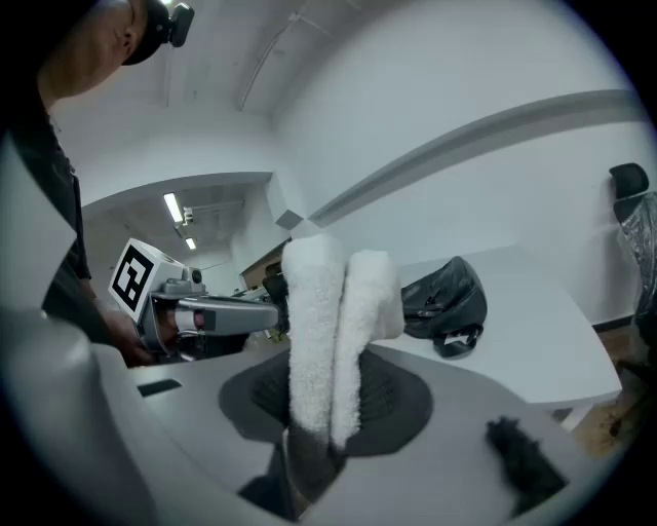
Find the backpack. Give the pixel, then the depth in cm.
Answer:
(443, 299), 34.3 cm

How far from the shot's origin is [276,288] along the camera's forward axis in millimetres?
2100

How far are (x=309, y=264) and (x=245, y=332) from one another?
11.3 cm

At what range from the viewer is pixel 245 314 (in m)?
0.136

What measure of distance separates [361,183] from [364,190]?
0.121 meters

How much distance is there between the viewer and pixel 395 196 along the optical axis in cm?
107.7

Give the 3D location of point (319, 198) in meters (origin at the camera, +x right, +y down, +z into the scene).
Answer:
(-0.105, -0.624, 1.435)

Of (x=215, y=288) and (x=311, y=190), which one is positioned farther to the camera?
(x=215, y=288)

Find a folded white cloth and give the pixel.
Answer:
(331, 330)

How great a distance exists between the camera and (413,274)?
87.7 centimetres

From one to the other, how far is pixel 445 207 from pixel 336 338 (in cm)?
115.8

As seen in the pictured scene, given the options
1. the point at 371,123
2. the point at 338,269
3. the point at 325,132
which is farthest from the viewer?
the point at 325,132

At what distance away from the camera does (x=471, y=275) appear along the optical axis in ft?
0.986

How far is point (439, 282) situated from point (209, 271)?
6295 millimetres

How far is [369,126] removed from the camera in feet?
2.876

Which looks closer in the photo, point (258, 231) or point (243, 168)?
point (243, 168)

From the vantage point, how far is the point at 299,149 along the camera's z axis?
1422 mm

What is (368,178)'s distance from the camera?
105.5 cm

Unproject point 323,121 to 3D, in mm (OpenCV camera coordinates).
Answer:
(-60, -1268, 1103)
